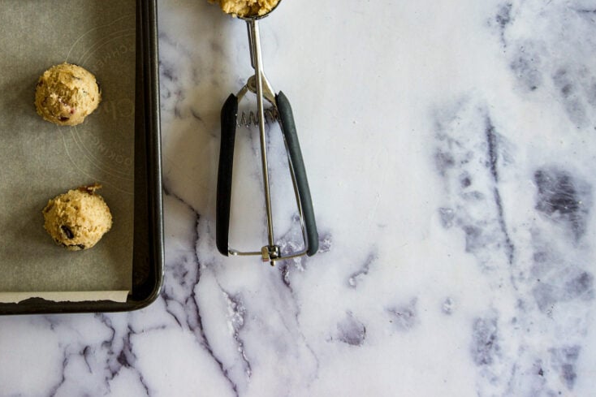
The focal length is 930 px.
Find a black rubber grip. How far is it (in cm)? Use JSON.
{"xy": [298, 170], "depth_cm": 56.6}
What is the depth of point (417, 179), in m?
0.60
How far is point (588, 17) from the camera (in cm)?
59.7
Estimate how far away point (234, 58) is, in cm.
59.4
